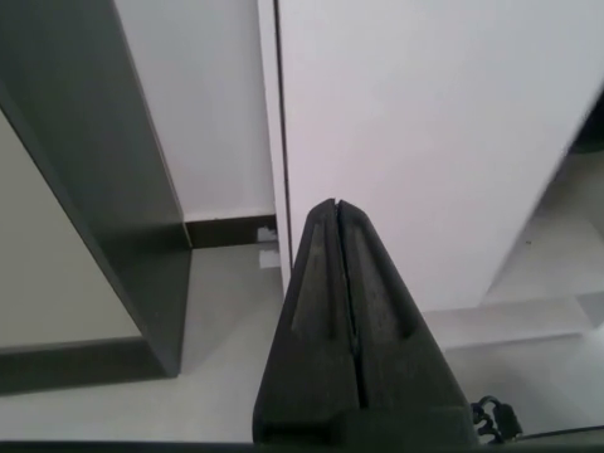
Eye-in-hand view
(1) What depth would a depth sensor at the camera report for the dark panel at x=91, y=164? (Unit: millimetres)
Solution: 366 mm.
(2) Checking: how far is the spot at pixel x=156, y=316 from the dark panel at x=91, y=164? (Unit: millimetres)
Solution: 217 mm.
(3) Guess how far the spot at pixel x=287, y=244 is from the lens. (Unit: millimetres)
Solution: 397 mm.
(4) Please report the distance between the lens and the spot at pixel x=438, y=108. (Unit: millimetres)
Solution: 286 mm.
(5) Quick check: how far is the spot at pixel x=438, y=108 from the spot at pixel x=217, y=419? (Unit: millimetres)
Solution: 467 mm.
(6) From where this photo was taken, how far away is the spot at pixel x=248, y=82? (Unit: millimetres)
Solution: 528 mm.
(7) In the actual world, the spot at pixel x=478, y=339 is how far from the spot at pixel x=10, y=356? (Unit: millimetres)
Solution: 657 mm.
